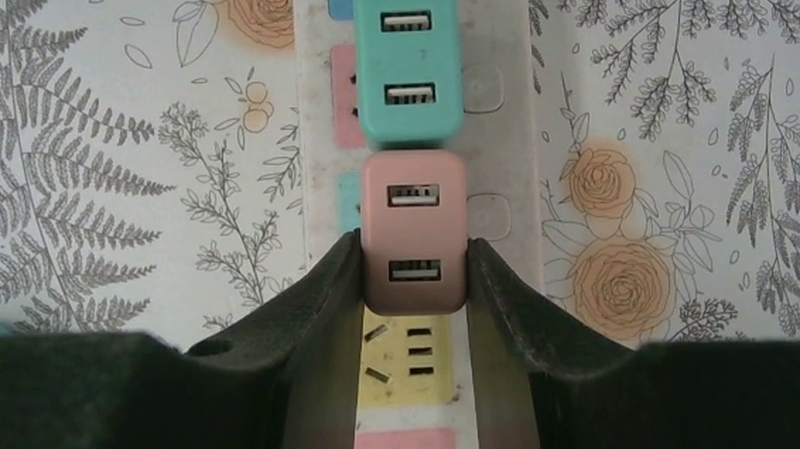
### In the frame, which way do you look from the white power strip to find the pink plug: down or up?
down

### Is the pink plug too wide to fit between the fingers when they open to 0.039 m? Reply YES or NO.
NO

